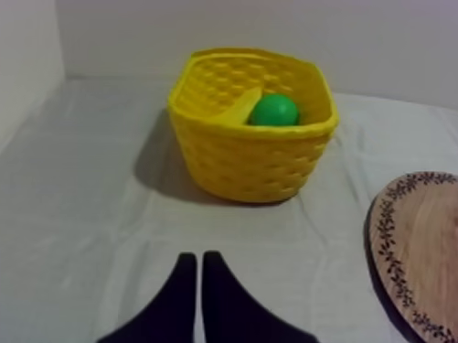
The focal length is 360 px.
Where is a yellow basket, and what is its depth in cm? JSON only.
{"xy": [254, 165], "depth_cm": 36.3}
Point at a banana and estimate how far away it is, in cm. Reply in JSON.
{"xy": [243, 109], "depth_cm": 52.0}
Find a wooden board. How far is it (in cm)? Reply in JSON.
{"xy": [442, 257], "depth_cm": 31.7}
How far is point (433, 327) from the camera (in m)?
0.248
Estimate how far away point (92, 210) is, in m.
0.403
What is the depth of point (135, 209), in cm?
40.4
